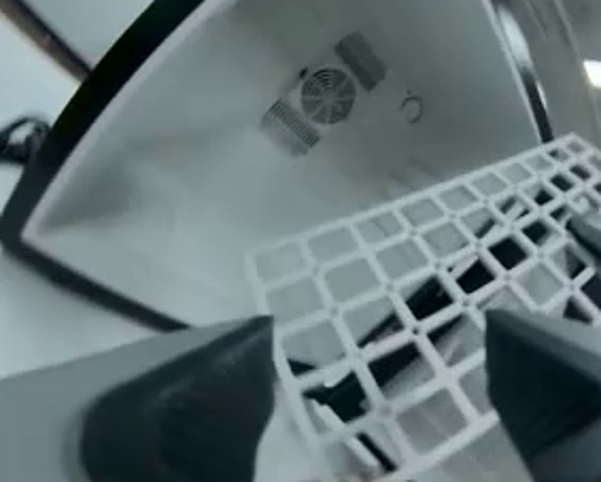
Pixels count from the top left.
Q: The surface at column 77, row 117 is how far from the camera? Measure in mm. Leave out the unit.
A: 184
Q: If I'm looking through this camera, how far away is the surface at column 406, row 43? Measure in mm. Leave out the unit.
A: 360
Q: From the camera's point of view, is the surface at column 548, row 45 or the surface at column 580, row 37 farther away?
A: surface at column 548, row 45
